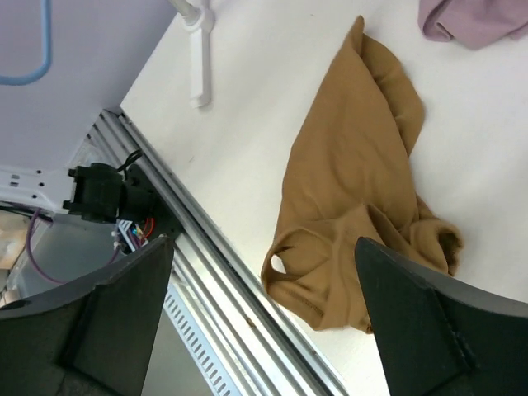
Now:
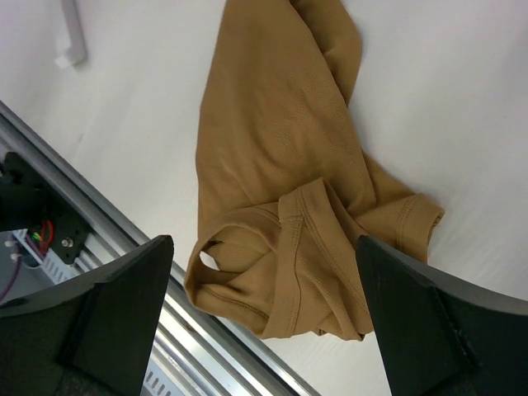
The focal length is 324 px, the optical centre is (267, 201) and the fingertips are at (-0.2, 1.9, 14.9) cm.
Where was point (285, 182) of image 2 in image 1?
[351, 205]
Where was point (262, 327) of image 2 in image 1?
[319, 322]
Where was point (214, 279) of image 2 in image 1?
[284, 277]
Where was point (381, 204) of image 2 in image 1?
[418, 225]
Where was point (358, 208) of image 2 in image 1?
[407, 229]
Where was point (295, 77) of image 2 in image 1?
[371, 132]
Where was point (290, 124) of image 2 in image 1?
[363, 164]
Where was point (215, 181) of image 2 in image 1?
[295, 200]
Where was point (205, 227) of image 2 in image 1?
[279, 235]
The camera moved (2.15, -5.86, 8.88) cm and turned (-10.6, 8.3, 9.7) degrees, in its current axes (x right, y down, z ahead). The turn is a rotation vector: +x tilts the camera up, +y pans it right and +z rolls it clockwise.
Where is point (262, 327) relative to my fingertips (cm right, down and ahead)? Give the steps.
Match in image 1: (319, 322)
Lens distortion: small
With the camera's turn undone = (319, 322) rotated by (10.6, -8.3, -9.7) degrees = (284, 250)
Disparity in y = 250 - 327 = -77 px
Pixels from centre = 250 - 201 = 49 px
Depth = (focal length · move down - pixels from centre · move ahead) / disparity = (324 · (-5.86) - 49 · 8.88) / (-77) = (-1898.64 - 435.12) / (-77) = -2333.76 / (-77) = 30.3 cm
Right of the camera = (x - centre x) · depth / focal length = (262 - 267) · 30.3 / 324 = -0.5 cm
Down from the camera = (y - centre y) · depth / focal length = (327 - 201) · 30.3 / 324 = 11.8 cm
From the fingertips = (right, down, depth) - fingertips = (-0.5, 11.8, 30.3) - (-0.2, 1.9, 14.9) = (-0.3, 9.9, 15.4) cm
Between the fingers? no
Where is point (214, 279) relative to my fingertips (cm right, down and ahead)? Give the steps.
Match in image 1: (284, 277)
Lens distortion: small
With the camera's turn undone = (284, 277) rotated by (10.6, -8.3, -9.7) degrees = (244, 216)
Disparity in y = 216 - 279 = -63 px
Pixels from centre = 216 - 201 = 15 px
Depth = (focal length · move down - pixels from centre · move ahead) / disparity = (324 · (-5.86) - 15 · 8.88) / (-63) = (-1898.64 - 133.2) / (-63) = -2031.84 / (-63) = 32.3 cm
Right of the camera = (x - centre x) · depth / focal length = (214 - 267) · 32.3 / 324 = -5.3 cm
Down from the camera = (y - centre y) · depth / focal length = (279 - 201) · 32.3 / 324 = 7.8 cm
From the fingertips = (right, down, depth) - fingertips = (-5.3, 7.8, 32.3) - (-0.2, 1.9, 14.9) = (-5.1, 5.9, 17.4) cm
Between the fingers? no
